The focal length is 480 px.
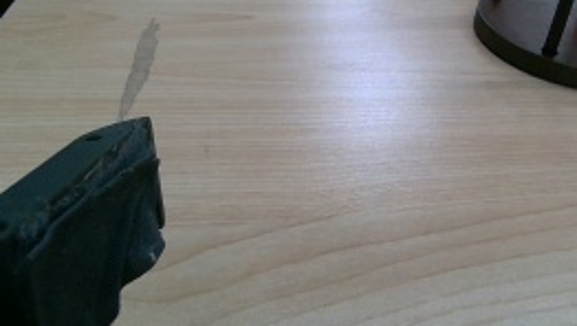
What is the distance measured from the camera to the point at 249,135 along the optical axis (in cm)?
19.3

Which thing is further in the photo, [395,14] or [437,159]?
[395,14]

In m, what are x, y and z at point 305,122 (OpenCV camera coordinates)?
(0.007, -0.017, 0.200)

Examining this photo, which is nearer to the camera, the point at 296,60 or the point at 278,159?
the point at 278,159

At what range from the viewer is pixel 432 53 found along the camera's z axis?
243 mm

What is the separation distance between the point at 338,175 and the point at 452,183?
0.04 m

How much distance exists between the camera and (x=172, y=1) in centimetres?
27.8

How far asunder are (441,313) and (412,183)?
0.05 metres

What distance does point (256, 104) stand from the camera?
20.8cm

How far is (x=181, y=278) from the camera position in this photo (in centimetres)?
14.7

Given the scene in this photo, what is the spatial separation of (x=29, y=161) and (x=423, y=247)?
0.14 metres

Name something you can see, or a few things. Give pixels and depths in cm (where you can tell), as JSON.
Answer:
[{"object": "dark wire cup holder", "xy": [569, 29]}, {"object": "pale scuff", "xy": [139, 67], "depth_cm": 22.8}]

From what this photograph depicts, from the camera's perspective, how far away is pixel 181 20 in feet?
0.86

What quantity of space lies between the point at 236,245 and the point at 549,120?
0.15 m

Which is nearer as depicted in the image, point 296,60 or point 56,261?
point 56,261

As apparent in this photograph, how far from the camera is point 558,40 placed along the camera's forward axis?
218mm

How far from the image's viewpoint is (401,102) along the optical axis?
21.1 centimetres

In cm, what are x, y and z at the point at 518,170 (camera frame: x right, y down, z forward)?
(9.1, 0.3, 17.9)
